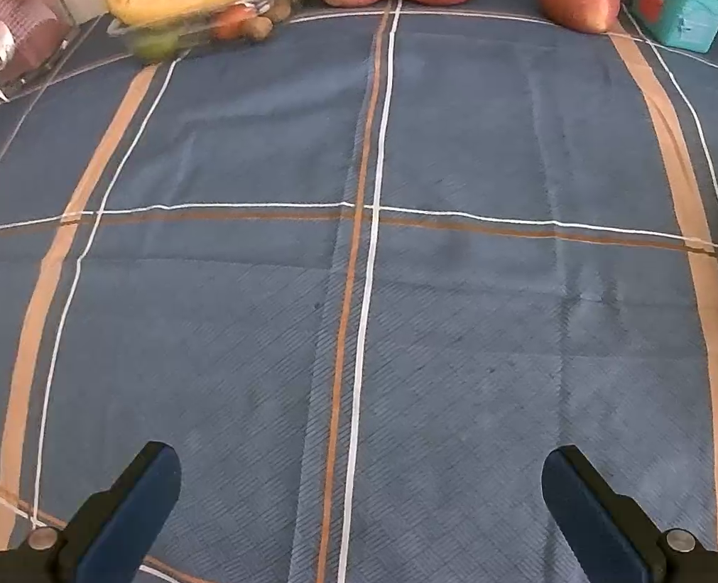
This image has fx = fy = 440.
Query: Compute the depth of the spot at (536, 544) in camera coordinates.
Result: 15.8 centimeters.
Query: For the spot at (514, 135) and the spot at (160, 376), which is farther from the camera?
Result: The spot at (514, 135).
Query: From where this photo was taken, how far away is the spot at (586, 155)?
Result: 24.2 centimeters.
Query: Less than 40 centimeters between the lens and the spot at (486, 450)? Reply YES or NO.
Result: YES.
